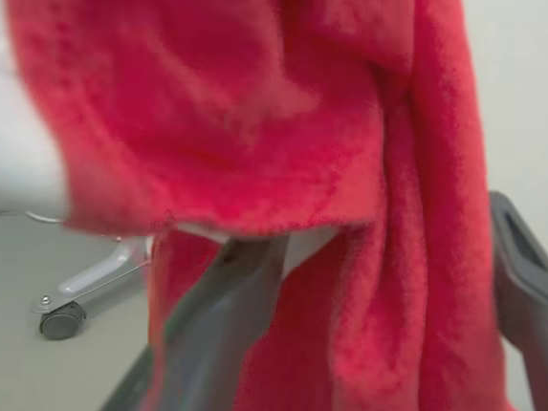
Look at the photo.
Check which of pixel <77, 319> and pixel <500, 37> is farther from the camera.

Pixel <77, 319>.

Is pixel <52, 239> farther from the camera than pixel <538, 93>? Write 1 for yes and 0 for no.

1

please estimate depth for pixel <18, 263>

1049 millimetres.

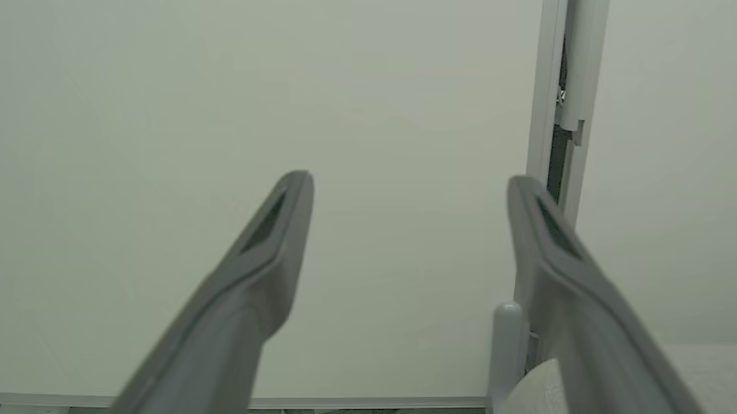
Is pixel <369, 263> farther from the camera than pixel <618, 3>? Write 1 for yes and 0 for no.

1

please estimate depth for pixel <166, 251>

677 millimetres.

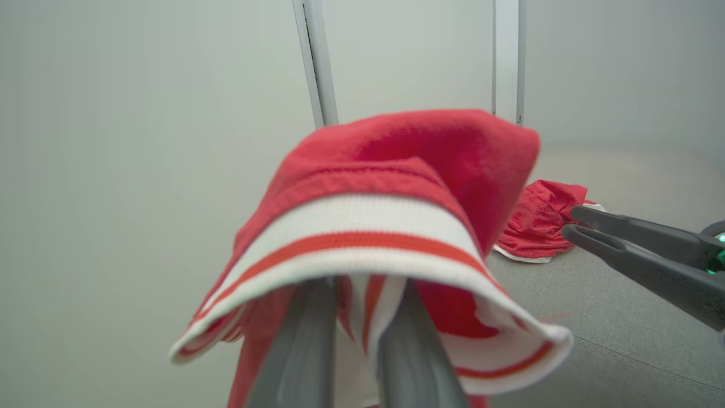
Is pixel <225, 165> farther from the camera than pixel <643, 242>? Write 1 for yes and 0 for no.

1

please estimate depth for pixel <611, 230>

187 millimetres.

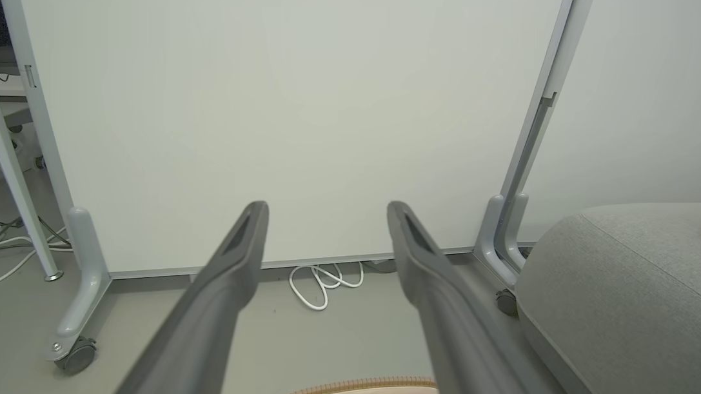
Is pixel <385, 302> farther from the camera than pixel <180, 5>? Write 1 for yes and 0 for no.

1

please estimate depth for pixel <311, 89>

588 millimetres.

